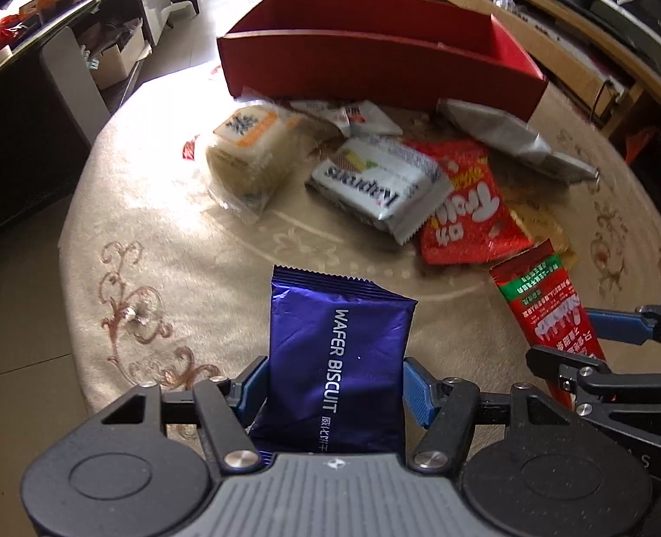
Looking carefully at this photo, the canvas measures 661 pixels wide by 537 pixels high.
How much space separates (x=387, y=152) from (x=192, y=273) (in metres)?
0.14

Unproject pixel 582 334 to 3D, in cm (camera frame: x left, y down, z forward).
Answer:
(-14.9, 3.6, 14.5)

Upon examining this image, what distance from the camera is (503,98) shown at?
0.22 m

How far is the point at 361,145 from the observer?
0.20m

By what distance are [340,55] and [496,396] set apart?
9.92 inches

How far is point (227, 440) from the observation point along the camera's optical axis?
0.216 ft

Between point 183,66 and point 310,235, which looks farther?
point 183,66

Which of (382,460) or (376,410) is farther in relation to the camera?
(376,410)

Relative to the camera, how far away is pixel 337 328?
0.471 feet

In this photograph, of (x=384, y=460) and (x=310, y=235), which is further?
(x=310, y=235)

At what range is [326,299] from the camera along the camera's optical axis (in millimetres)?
148

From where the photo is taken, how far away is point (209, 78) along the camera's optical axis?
0.28 metres

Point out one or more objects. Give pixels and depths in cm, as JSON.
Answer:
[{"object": "blue wafer pack", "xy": [333, 356], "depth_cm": 14.0}]

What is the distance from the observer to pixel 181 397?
88 mm

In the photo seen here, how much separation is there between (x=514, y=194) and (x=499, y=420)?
191mm

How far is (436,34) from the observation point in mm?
314

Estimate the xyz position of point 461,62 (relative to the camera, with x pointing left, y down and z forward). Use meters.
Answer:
(-0.102, -0.166, 0.203)

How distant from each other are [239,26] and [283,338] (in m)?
0.28
